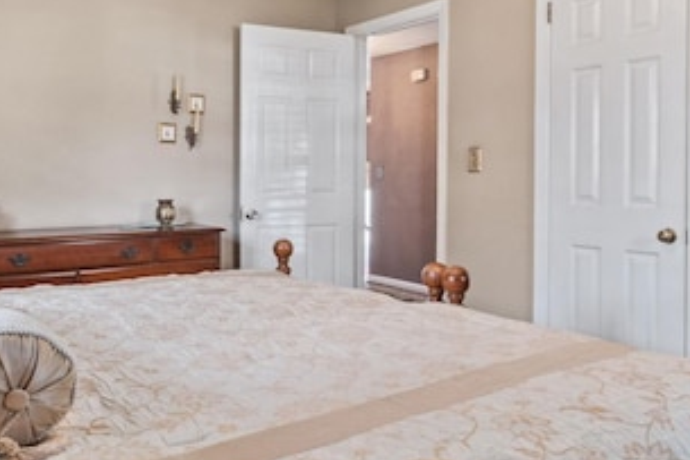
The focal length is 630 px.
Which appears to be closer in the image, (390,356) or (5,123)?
(390,356)

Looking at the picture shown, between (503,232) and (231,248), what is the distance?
5.79ft

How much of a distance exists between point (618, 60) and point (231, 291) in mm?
2126

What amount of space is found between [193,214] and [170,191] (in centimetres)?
21

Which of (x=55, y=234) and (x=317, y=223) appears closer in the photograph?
(x=55, y=234)

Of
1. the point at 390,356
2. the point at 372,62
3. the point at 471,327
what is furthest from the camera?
the point at 372,62

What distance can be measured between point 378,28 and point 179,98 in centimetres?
146

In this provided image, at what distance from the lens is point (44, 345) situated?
2.84ft

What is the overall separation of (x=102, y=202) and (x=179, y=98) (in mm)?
816

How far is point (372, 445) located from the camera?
0.91m

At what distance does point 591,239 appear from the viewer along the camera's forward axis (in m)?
3.10

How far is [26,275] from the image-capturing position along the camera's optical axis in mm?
3010

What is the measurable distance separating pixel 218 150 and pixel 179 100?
0.41 m

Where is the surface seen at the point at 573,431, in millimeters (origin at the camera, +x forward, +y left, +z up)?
(1001, -347, -308)

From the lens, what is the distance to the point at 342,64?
4.43m

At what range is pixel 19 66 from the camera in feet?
11.0

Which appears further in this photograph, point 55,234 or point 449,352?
point 55,234

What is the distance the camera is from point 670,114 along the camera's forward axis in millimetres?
2810

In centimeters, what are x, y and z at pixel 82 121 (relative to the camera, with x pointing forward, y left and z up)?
(358, 155, 64)

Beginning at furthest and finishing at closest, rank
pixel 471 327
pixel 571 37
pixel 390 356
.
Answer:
pixel 571 37 > pixel 471 327 > pixel 390 356

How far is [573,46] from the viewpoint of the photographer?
3.14 meters

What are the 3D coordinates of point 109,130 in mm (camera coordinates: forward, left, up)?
(3682, 1422, 601)

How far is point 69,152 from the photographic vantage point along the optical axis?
140 inches
